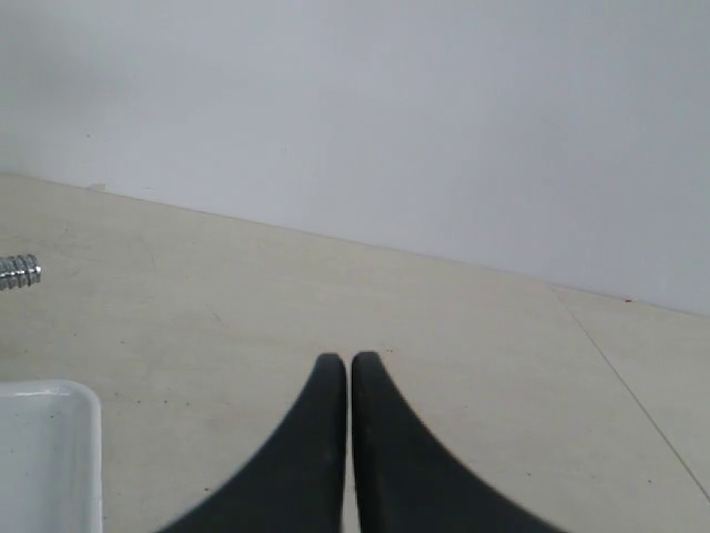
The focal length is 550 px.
Input: In a straight line, how far is the tray located at <44, 443> from the fingertips? I need it in centimeters. No need to be exact. Spell it out.
Output: thirty centimetres
Input: How far is the bar located at <19, 271> from where the fingertips are? I need it in centimeters. No need to be exact. Spell it out.
Output: thirty-seven centimetres
